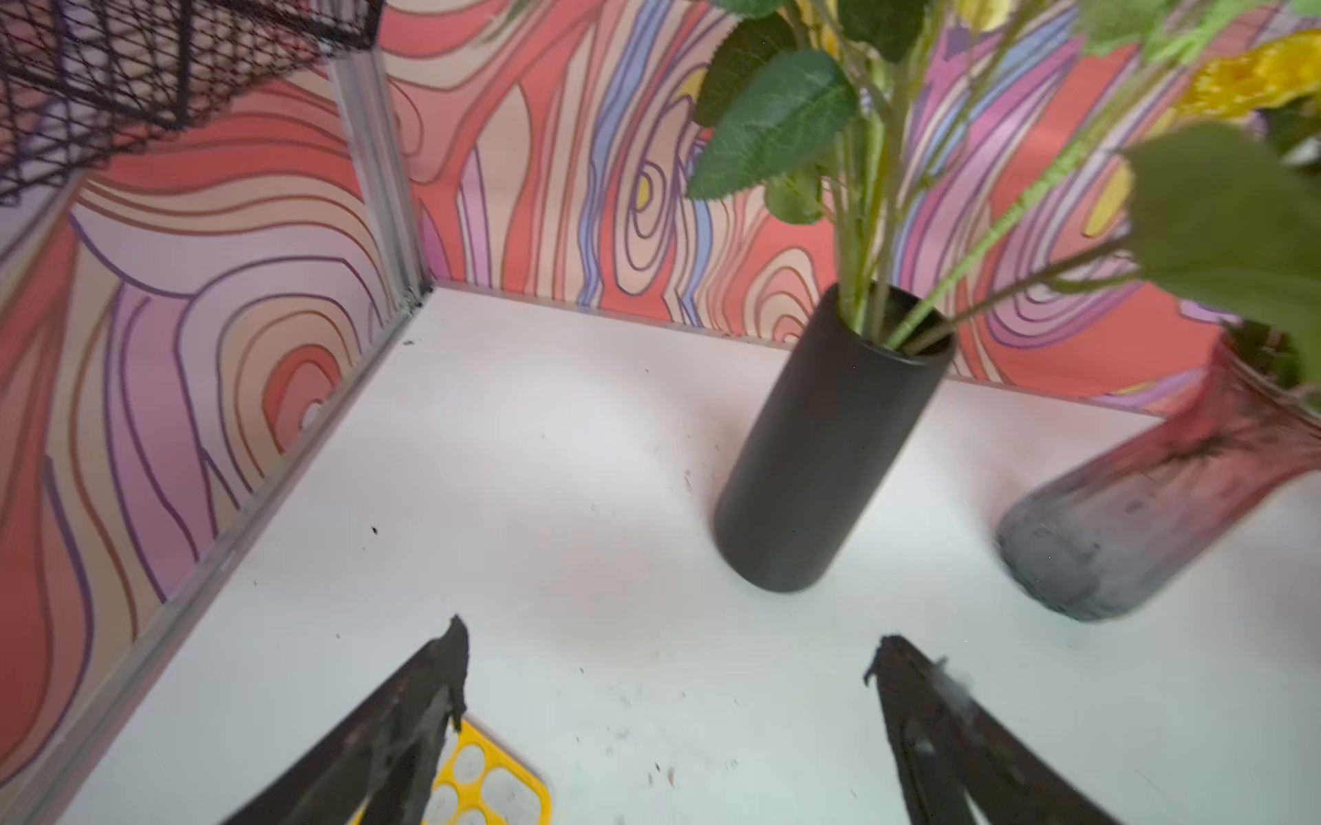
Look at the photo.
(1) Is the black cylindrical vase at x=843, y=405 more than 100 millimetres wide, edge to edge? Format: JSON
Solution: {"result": false}
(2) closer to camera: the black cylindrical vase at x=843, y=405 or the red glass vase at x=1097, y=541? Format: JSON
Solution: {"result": "black cylindrical vase"}
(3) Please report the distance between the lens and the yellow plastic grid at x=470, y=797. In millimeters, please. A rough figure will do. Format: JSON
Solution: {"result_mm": 246}
